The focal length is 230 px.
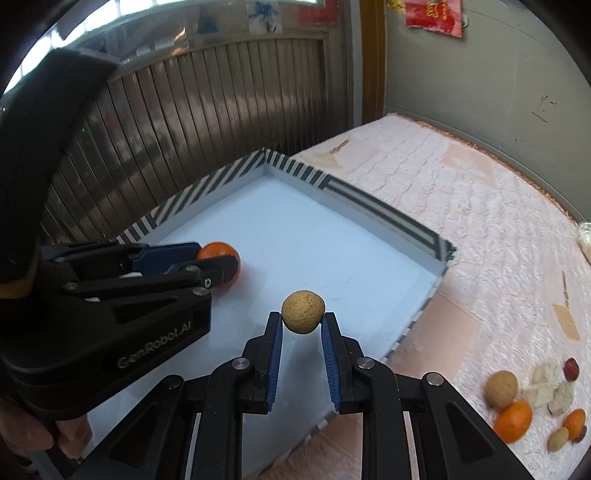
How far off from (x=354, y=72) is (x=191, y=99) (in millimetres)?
440

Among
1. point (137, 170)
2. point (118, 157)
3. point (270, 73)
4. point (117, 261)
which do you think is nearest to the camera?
point (117, 261)

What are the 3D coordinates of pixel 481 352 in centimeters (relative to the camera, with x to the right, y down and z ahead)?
(13.7, 6.7, 11.7)

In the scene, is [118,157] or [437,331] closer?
[437,331]

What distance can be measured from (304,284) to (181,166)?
0.988 ft

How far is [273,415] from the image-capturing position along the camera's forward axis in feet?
0.367

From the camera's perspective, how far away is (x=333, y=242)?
0.190 meters

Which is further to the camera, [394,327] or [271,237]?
[271,237]

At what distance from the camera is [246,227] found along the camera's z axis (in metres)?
0.210

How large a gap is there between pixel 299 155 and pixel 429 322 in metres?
0.270

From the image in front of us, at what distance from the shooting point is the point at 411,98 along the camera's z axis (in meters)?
0.473

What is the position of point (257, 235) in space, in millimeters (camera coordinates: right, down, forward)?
(-35, -24, 203)

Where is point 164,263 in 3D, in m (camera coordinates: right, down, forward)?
(-0.088, 0.001, 0.134)

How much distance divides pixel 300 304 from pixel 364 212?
0.108 metres

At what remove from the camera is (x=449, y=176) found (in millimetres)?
255

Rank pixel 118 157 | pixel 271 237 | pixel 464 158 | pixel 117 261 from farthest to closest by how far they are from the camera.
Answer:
pixel 464 158 → pixel 118 157 → pixel 271 237 → pixel 117 261

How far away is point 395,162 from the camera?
27.8 cm

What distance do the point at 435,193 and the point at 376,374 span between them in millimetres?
246

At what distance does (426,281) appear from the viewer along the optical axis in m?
0.158

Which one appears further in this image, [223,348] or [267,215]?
[267,215]

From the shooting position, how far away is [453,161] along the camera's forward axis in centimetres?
28.6

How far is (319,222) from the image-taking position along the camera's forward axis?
0.206m

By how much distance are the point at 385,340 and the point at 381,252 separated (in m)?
0.075
